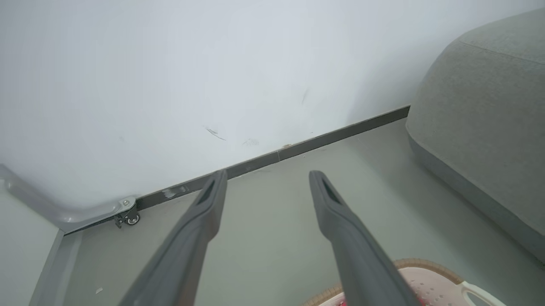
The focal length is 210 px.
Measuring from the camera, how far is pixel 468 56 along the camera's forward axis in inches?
13.72

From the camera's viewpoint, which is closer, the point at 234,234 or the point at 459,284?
the point at 459,284

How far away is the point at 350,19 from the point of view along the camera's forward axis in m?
0.479

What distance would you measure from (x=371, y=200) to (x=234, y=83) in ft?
1.520

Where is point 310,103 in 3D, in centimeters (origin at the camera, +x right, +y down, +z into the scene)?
(11.0, -17.3, 60.1)

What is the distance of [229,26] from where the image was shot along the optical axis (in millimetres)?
426

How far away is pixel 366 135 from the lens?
2.396ft

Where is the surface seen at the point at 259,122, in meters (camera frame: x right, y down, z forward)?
(-0.036, -0.115, 0.594)

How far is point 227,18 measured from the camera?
417mm

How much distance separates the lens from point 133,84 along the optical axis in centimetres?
44.5

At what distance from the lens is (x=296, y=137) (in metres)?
0.669

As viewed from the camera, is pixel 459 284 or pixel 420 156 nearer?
pixel 459 284

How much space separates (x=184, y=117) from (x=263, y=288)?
0.444 m

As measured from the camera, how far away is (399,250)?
447mm

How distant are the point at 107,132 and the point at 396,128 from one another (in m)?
0.879

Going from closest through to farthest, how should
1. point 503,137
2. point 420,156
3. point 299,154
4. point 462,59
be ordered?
point 503,137 < point 462,59 < point 420,156 < point 299,154

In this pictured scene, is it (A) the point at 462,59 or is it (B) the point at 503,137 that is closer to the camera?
(B) the point at 503,137

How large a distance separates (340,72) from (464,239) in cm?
49.7

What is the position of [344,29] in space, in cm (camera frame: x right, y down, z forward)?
(17.3, -32.2, 49.1)

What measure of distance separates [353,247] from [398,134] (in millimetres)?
777

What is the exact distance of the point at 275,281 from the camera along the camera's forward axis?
1.454ft

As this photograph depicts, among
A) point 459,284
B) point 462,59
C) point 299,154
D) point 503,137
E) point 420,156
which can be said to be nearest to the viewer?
point 459,284

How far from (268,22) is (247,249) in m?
0.525
